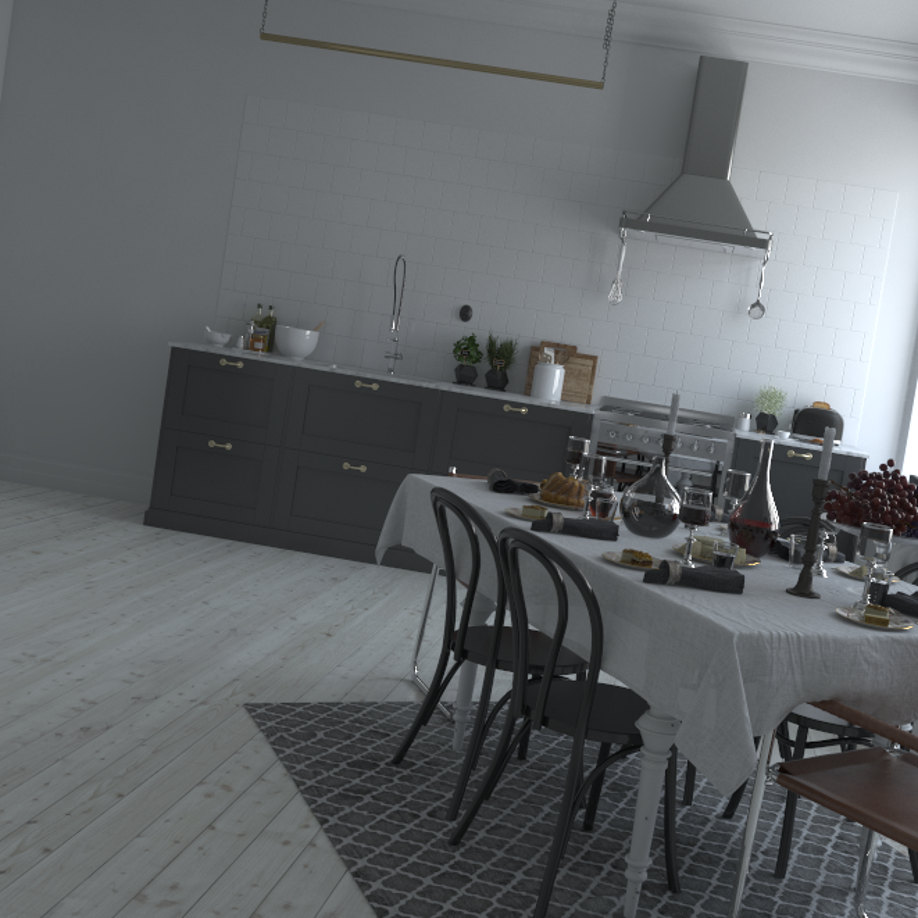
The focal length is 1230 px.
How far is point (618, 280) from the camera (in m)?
7.113
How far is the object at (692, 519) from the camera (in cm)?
322.4
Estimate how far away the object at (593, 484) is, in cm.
375.0
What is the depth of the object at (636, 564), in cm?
319.4
